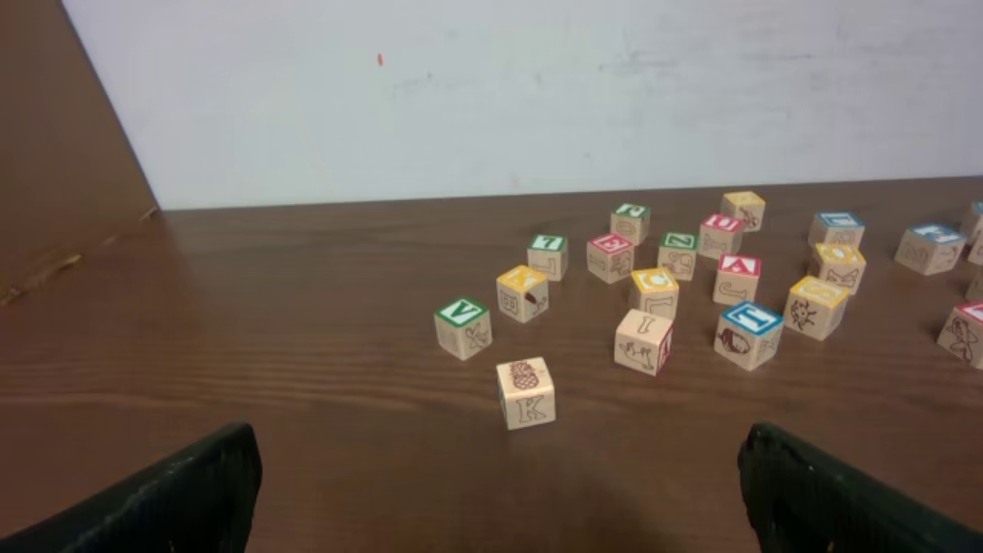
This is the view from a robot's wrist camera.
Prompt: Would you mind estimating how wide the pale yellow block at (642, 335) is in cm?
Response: 3.6

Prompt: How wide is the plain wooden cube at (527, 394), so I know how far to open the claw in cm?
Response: 3.2

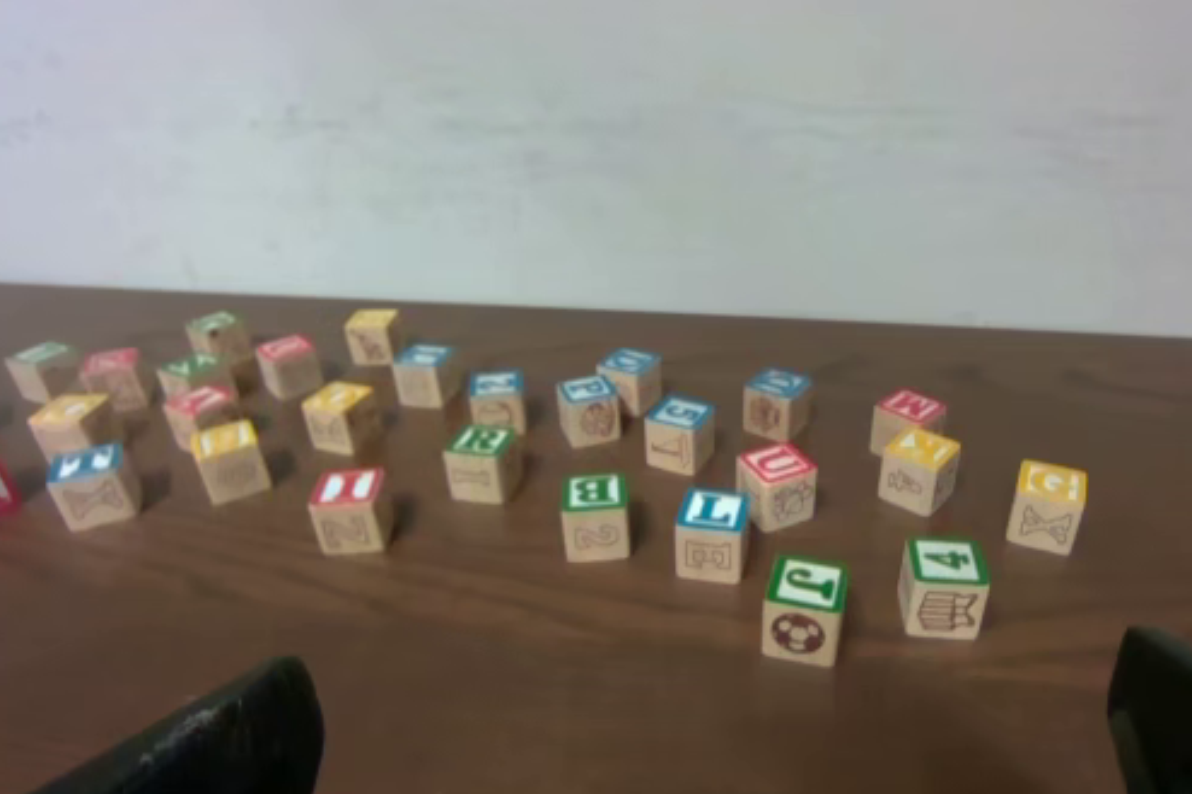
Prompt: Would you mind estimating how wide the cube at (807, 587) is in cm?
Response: 3.0

